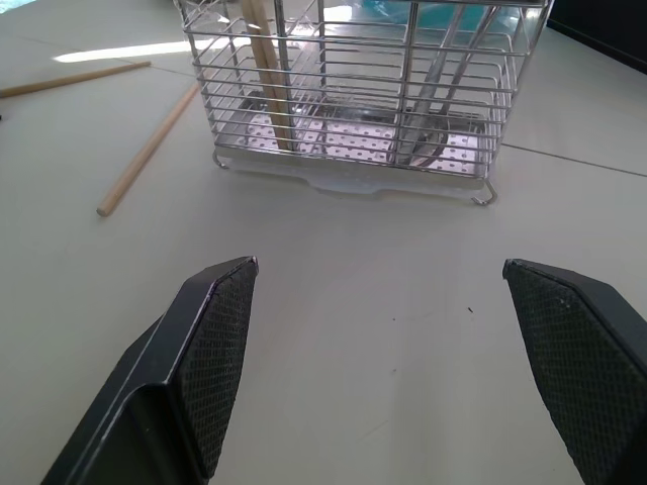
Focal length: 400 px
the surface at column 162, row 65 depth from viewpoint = 44.7 cm
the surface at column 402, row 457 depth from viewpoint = 16.6 cm
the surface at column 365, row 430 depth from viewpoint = 17.5 cm
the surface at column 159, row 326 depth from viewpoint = 6.5 cm
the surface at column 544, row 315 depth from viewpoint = 8.2 cm
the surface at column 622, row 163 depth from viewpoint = 30.6 cm
